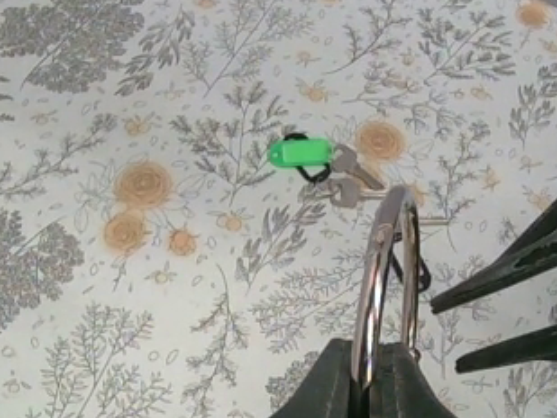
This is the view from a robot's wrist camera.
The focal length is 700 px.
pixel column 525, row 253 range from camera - 19.3 centimetres
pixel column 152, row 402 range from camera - 43.4 centimetres
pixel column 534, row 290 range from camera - 49.0 centimetres
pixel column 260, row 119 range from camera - 55.9 centimetres
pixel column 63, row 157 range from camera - 52.9 centimetres
